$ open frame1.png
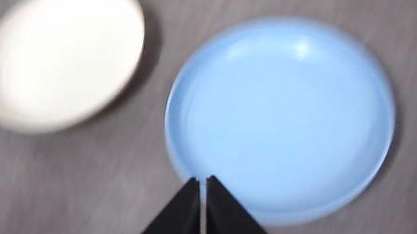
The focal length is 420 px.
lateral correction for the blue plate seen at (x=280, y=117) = right
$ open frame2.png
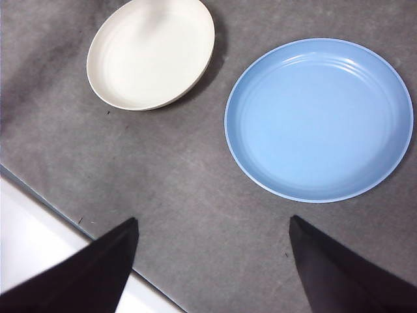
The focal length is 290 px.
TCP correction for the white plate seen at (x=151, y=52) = 0.094m left, 0.055m up
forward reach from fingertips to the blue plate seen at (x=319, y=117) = 0.236m
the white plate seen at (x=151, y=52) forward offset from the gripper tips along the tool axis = 0.367m
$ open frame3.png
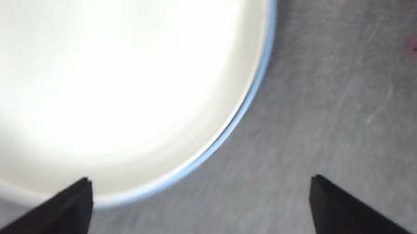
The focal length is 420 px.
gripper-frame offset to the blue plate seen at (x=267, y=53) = 0.034m right, 0.009m up, 0.110m forward
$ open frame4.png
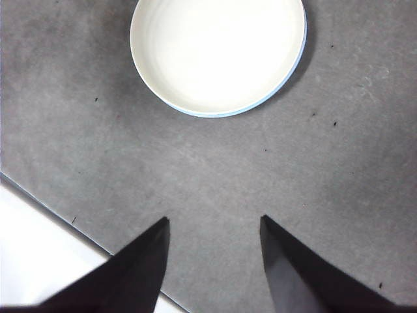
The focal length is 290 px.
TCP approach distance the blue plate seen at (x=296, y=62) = 0.225m
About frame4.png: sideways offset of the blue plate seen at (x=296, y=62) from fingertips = 0.088m right
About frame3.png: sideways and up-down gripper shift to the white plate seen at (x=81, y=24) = 0.072m left, 0.017m up
